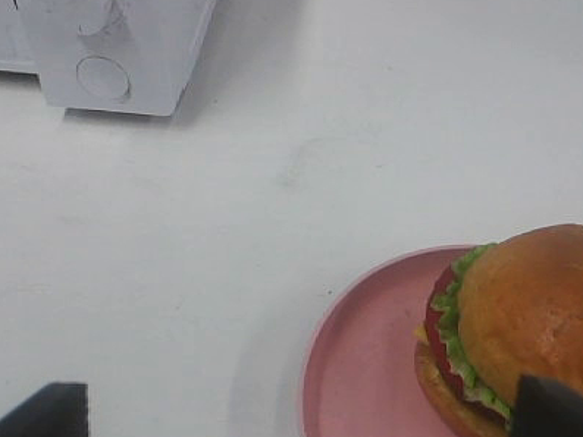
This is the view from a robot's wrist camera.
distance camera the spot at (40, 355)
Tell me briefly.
Roughly 40.8cm.
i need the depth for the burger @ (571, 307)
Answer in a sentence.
The camera is 30.2cm from the burger @ (571, 307).
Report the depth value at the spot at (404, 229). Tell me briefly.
About 47.9cm.
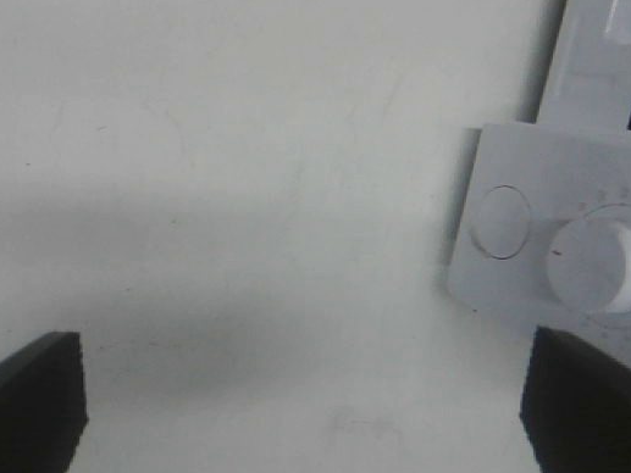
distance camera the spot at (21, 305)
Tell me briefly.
Roughly 25.3cm.
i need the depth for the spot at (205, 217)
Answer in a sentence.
The camera is 27.8cm from the spot at (205, 217).
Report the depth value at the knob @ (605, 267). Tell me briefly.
About 22.9cm.
